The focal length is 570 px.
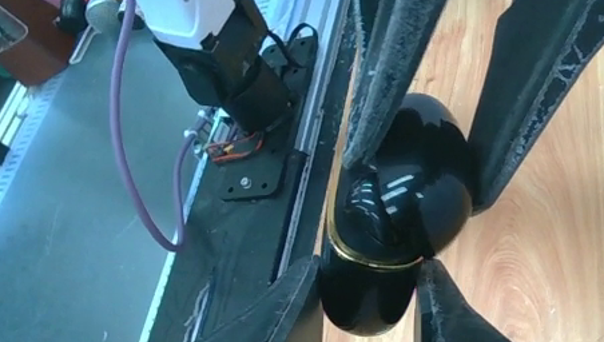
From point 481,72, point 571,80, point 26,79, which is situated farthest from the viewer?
point 26,79

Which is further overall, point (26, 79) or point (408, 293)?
point (26, 79)

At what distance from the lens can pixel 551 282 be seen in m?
0.37

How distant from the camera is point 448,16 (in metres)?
0.56

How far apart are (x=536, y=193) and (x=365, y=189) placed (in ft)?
1.09

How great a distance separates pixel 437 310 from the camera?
0.10 meters

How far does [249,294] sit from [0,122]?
0.62m

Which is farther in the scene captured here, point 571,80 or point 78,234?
point 78,234

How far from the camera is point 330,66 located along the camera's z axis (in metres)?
0.61

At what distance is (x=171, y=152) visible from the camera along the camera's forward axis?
671 mm

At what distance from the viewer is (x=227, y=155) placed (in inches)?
23.67

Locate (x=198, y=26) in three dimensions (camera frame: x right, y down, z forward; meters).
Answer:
(-0.077, -0.111, 0.465)

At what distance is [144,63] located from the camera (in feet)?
2.66

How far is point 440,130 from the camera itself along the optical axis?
0.13 metres

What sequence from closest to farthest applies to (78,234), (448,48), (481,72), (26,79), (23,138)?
(481,72) < (448,48) < (78,234) < (23,138) < (26,79)

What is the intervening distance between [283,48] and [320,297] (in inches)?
20.24

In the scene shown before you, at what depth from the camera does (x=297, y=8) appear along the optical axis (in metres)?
0.70

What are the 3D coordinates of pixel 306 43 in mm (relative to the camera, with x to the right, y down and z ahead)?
(8, -139, 640)

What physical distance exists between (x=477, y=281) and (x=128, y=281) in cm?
35.6

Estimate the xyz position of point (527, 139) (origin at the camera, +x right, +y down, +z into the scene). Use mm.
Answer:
(47, -7, 114)

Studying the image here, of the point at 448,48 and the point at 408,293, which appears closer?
the point at 408,293

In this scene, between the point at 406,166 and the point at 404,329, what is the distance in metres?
0.32

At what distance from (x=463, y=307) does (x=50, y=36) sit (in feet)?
3.06
